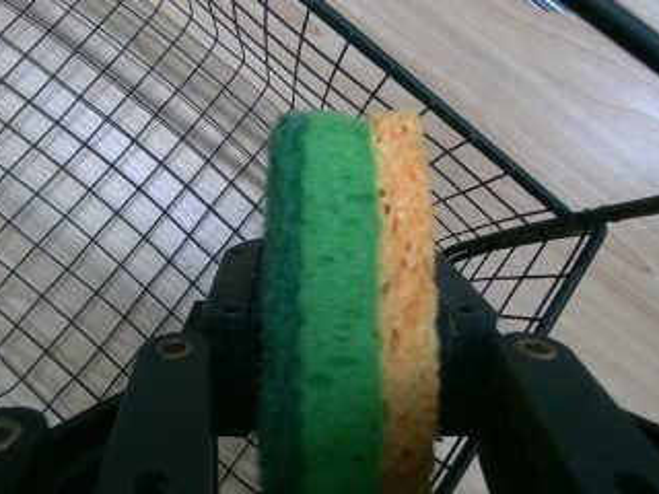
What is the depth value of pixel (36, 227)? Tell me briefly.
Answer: The camera sees pixel (36, 227) at a depth of 151 mm.
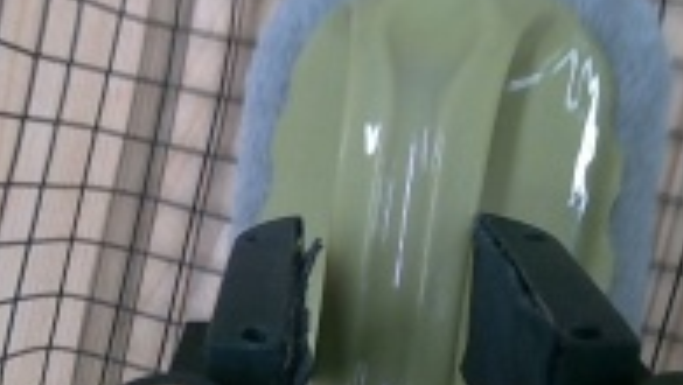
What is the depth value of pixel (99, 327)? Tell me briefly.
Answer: The camera sees pixel (99, 327) at a depth of 177 mm.
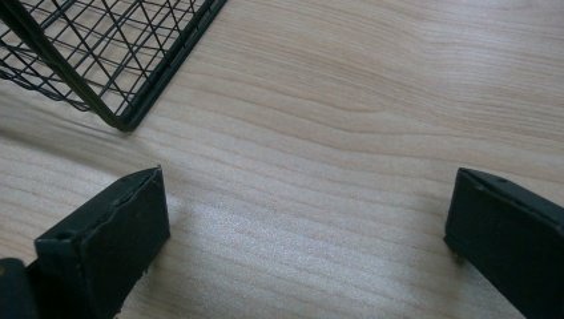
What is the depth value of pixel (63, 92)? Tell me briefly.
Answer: The camera sees pixel (63, 92) at a depth of 123 mm.
